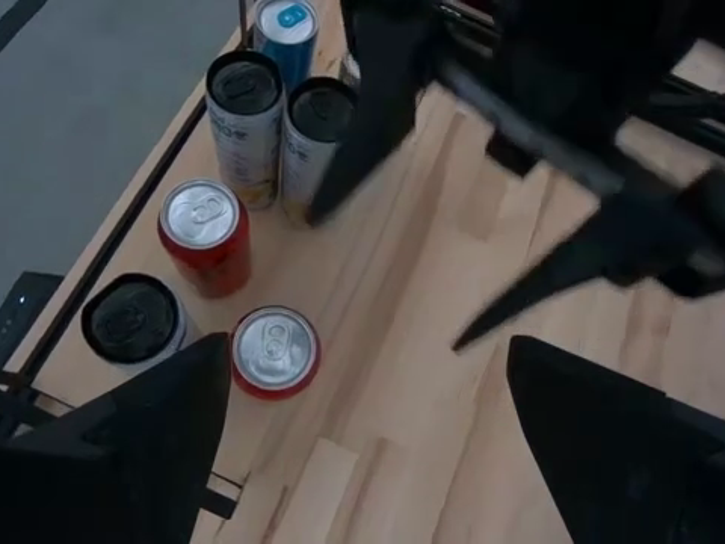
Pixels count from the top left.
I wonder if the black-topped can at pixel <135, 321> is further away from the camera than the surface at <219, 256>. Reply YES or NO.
NO
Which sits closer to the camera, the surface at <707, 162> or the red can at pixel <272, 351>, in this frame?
the red can at pixel <272, 351>
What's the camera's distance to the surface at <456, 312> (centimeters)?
53.4 cm
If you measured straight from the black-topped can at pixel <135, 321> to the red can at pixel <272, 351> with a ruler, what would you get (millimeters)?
88 mm
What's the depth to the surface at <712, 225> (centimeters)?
15.6 cm
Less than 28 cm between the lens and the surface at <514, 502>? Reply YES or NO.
NO
